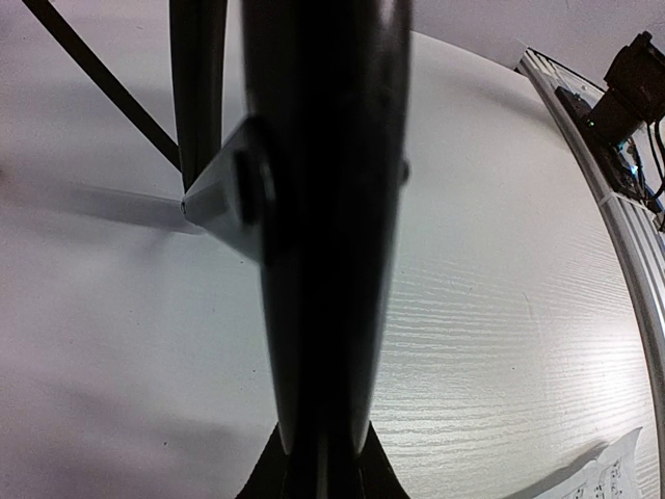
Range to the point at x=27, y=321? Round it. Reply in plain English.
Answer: From where the picture was taken, the point at x=27, y=321 is about 13 centimeters away.
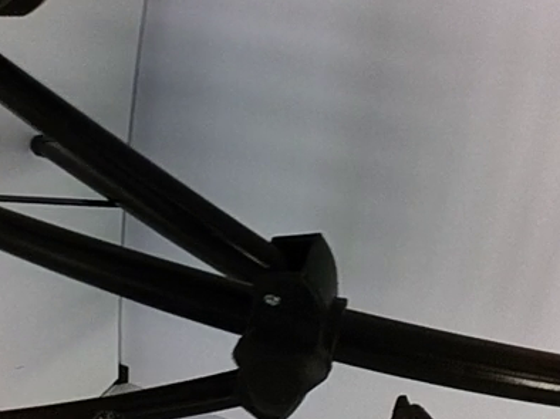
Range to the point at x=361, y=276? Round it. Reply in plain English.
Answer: From where the picture was taken, the point at x=361, y=276 is about 56 centimeters away.
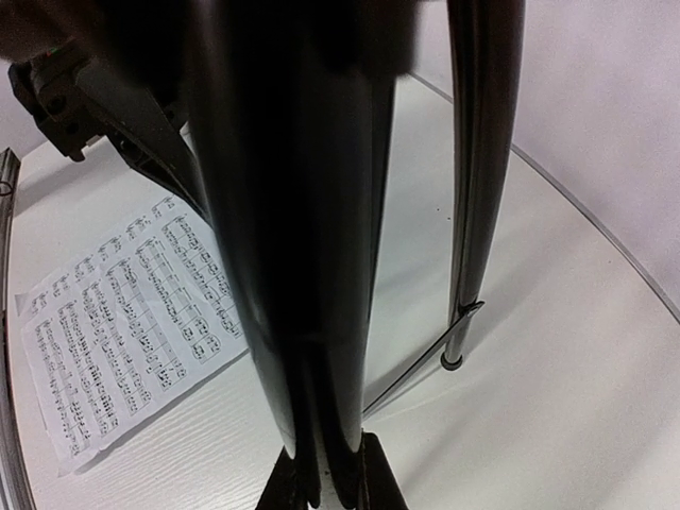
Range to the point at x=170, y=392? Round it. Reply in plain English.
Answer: From where the picture was taken, the point at x=170, y=392 is about 30 centimeters away.
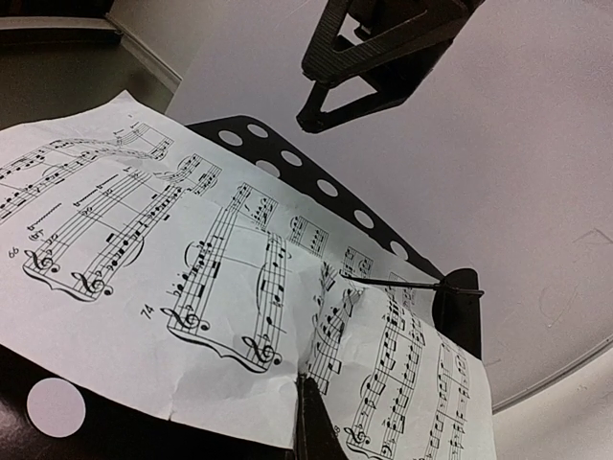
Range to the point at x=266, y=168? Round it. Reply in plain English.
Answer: From where the picture was taken, the point at x=266, y=168 is about 26 centimeters away.
